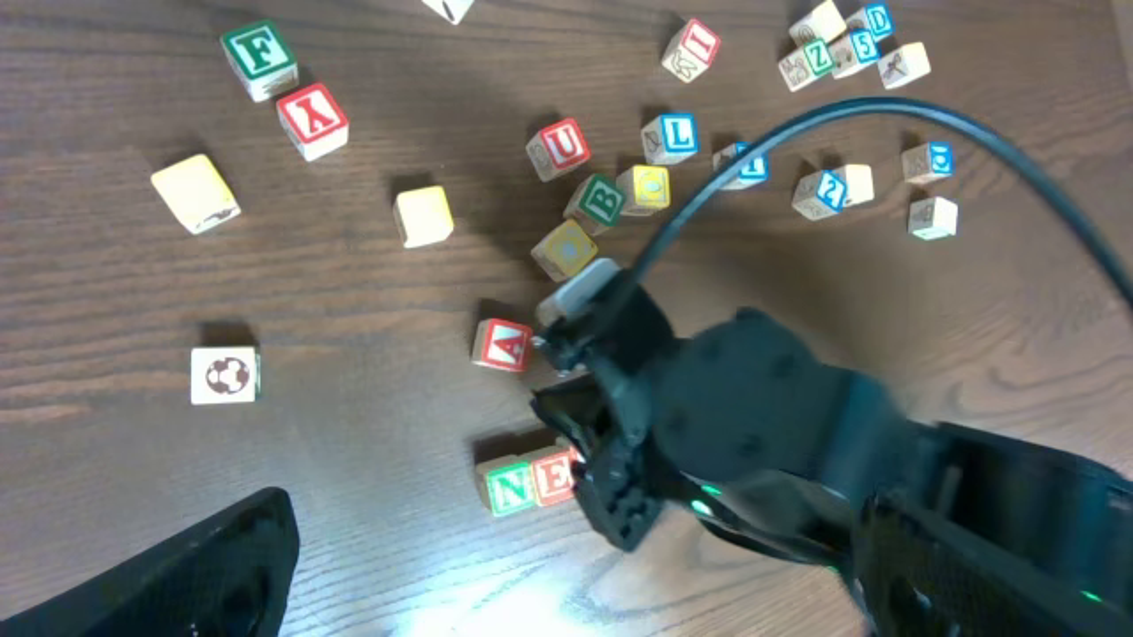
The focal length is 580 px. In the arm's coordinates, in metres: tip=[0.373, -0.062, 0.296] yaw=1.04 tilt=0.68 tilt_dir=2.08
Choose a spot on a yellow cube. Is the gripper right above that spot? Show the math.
Yellow cube: pixel (422, 214)
Spot straight below the gripper: (388, 420)
Error right in the picture ≈ 0.011 m
Error up in the picture ≈ 0.129 m
Picture right, in the arm's axes = (cos(yaw), sin(yaw)) = (cos(1.04), sin(1.04)) = (0.506, 0.862)
Picture up, in the arm's axes = (-sin(yaw), cos(yaw)) = (-0.862, 0.506)
Move = error right × picture right + error up × picture up = 0.011 × (0.506, 0.862) + 0.129 × (-0.862, 0.506) = (-0.106, 0.075) m
New position = tip + move = (0.373, -0.062) + (-0.106, 0.075) = (0.267, 0.013) m
Length of the move = √((-0.106)² + 0.075²) = 0.130 m
Lined up (within 0.02 m)? 0.130 ≥ 0.02, so no
